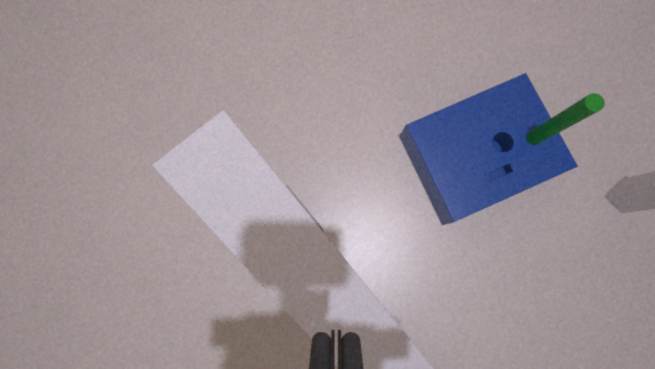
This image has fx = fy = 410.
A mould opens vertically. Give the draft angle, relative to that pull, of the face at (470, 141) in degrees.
90
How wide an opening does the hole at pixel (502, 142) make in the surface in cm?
1.5
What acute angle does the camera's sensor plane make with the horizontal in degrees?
10
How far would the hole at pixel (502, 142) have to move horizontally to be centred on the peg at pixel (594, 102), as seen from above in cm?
2.2
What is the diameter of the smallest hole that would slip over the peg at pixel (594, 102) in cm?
1.0
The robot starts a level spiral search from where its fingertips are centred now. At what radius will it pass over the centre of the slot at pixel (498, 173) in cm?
13.9
